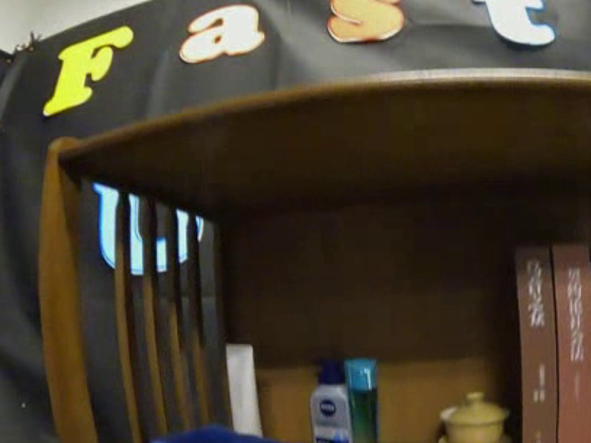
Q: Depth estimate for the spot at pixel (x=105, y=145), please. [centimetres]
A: 36.4 cm
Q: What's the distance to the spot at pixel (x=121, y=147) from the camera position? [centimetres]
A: 37.2 cm
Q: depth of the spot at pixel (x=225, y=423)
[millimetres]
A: 554 mm
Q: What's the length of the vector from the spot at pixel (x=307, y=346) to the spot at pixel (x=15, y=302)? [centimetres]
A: 89.8 cm
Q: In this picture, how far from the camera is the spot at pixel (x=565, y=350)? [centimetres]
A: 38.0 cm
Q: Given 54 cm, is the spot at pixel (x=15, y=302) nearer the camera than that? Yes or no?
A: no
